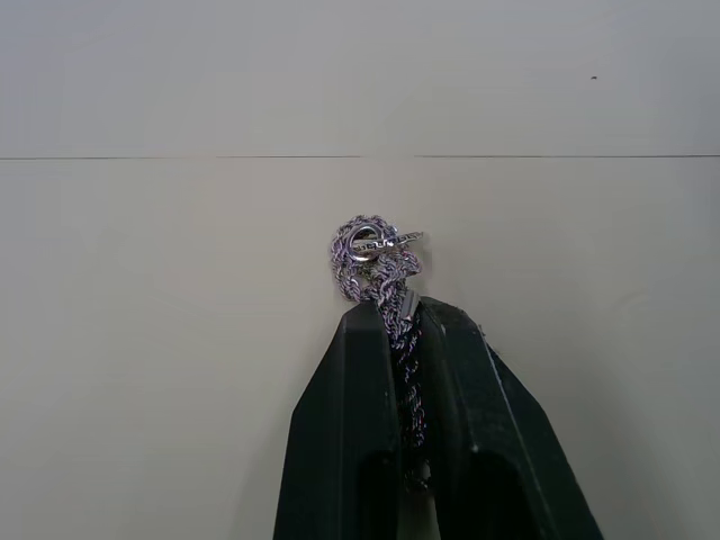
If you stretched a string from the spot at (447,279) straight to the spot at (398,494), how long would it be? Answer in millimetres.
63 millimetres.
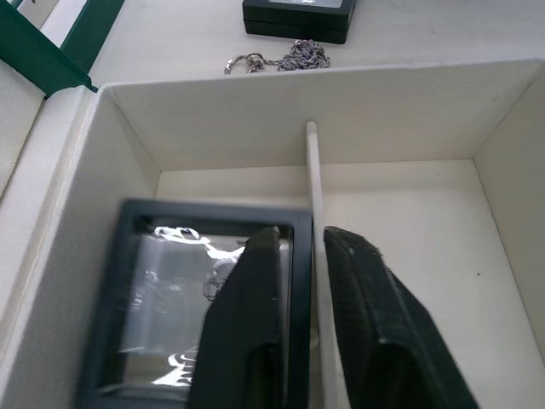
If you stretched a string from the spot at (54,285) straight to the cream divider at (315,221), how long would it be? Answer in millimetres.
79 millimetres.
